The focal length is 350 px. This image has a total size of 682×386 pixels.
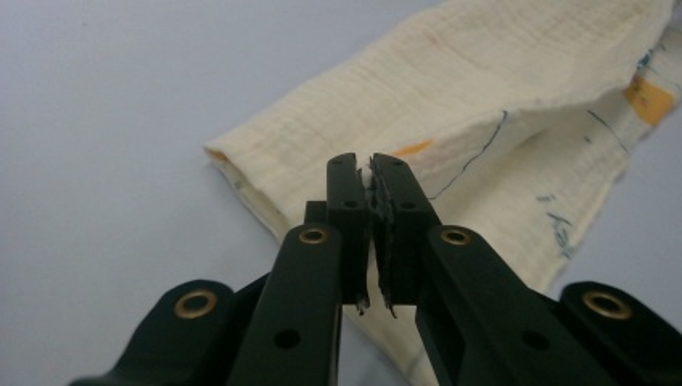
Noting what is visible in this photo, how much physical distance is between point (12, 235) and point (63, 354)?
63mm

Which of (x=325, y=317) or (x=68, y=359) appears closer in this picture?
(x=325, y=317)

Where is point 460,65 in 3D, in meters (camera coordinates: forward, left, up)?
(0.219, -0.075, 0.081)

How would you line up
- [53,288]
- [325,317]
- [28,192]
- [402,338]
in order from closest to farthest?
[325,317] → [402,338] → [53,288] → [28,192]

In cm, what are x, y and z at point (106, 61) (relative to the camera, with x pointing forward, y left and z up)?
(22.0, 14.9, 8.4)

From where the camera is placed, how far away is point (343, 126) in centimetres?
18.4

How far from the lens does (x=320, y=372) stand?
0.047 metres

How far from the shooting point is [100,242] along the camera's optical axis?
14.6cm

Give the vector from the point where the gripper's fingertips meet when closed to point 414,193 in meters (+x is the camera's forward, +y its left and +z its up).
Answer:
(-0.022, -0.010, 0.007)

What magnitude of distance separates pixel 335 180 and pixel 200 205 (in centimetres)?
8.5

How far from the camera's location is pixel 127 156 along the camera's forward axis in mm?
174

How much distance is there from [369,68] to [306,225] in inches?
6.13

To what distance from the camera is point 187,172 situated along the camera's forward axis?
0.169 meters

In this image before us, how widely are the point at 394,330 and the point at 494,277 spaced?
0.183 feet

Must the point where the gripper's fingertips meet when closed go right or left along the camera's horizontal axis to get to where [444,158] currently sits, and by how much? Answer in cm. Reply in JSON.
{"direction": "right", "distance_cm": 3.6}

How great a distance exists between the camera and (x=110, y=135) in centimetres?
18.2

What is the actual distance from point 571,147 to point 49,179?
0.260 meters

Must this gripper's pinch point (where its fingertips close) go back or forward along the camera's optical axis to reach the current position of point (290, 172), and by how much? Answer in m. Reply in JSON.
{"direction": "forward", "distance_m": 0.052}

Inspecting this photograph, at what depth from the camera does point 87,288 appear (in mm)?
134

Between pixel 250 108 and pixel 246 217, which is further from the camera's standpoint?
pixel 250 108

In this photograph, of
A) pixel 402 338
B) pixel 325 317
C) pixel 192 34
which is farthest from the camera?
pixel 192 34

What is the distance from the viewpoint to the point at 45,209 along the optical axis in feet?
0.507

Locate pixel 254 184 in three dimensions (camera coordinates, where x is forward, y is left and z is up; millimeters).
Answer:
(160, 39, 4)

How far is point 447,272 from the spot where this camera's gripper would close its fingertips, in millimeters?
49

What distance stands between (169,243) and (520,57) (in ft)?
0.762

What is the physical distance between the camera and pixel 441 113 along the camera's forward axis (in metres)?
0.193

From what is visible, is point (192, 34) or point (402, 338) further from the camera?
point (192, 34)
